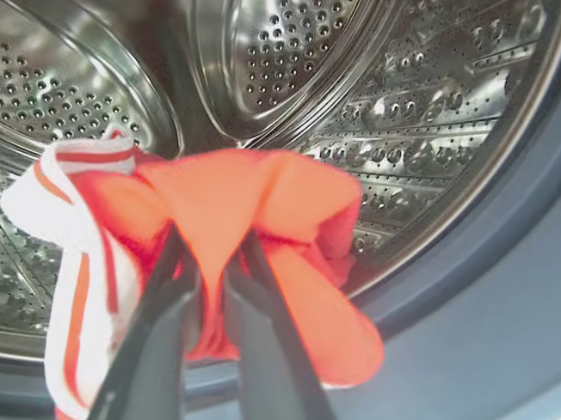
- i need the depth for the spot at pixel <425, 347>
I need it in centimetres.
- Somewhere near 21.5 centimetres.
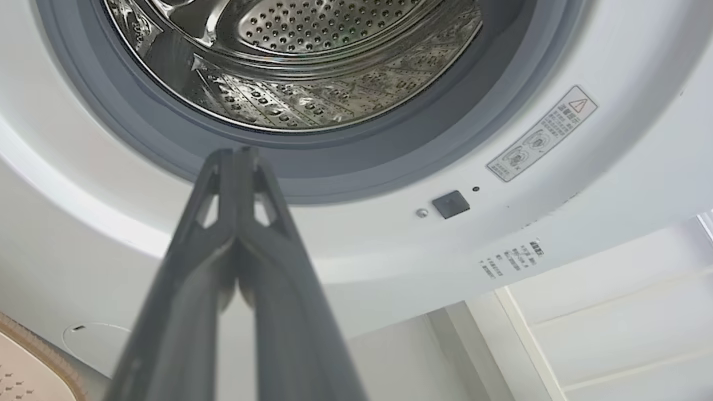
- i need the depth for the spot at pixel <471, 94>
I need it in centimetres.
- Somewhere near 36.5 centimetres.
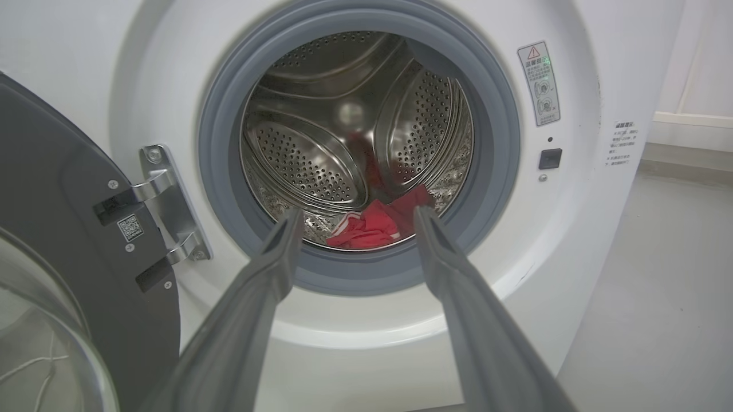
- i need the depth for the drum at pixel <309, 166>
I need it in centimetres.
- Somewhere near 71.3 centimetres.
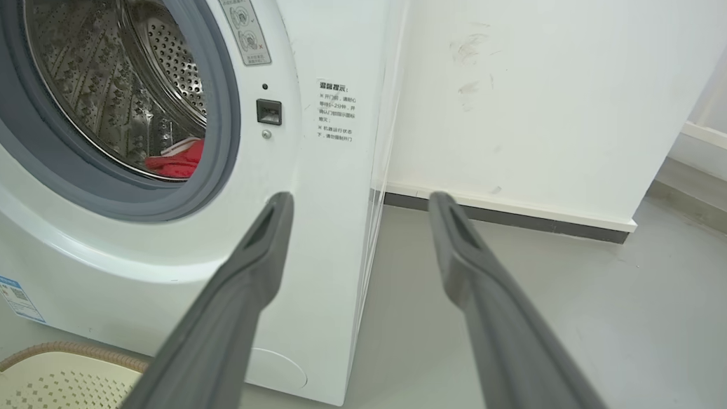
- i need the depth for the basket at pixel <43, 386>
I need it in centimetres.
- Somewhere near 45.7 centimetres.
